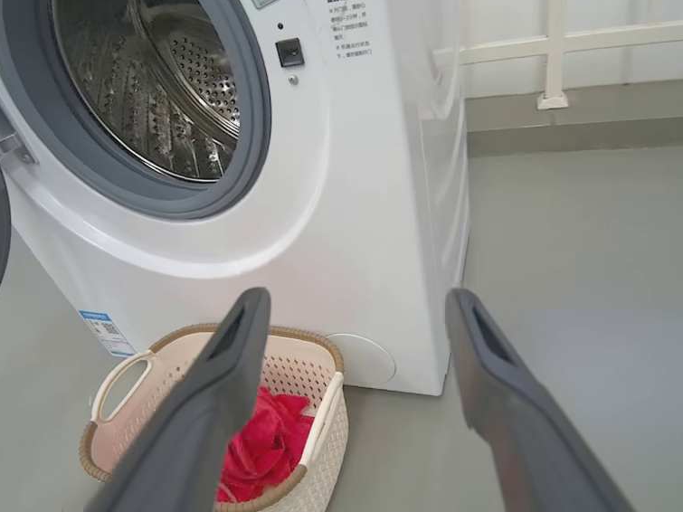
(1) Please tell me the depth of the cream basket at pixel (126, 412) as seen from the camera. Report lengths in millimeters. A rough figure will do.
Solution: 583 millimeters.
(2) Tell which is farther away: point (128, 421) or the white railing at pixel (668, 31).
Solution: The white railing at pixel (668, 31).
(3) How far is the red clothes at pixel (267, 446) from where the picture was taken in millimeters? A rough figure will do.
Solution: 522 millimeters.
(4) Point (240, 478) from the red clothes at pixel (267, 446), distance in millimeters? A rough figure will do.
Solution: 50 millimeters.
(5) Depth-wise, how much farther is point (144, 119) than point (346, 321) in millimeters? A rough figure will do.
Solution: 249 millimeters.
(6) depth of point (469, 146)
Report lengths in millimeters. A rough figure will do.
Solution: 1233 millimeters.
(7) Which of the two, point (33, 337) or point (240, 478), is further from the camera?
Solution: Point (33, 337).
